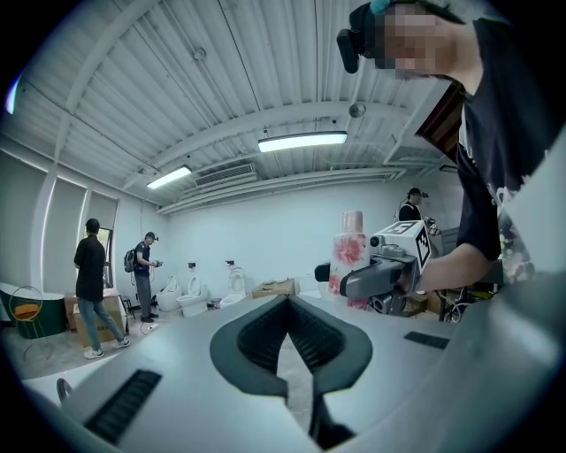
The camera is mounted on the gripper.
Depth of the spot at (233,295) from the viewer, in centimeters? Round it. Approximately 241 cm.
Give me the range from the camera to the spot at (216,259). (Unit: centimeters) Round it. The depth is 307 cm.
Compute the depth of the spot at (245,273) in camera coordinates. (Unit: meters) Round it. Somewhere near 2.91 m.
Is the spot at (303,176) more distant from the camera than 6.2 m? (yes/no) No
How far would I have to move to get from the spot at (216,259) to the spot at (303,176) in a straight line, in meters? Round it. approx 2.82 m
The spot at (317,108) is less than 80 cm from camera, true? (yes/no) No
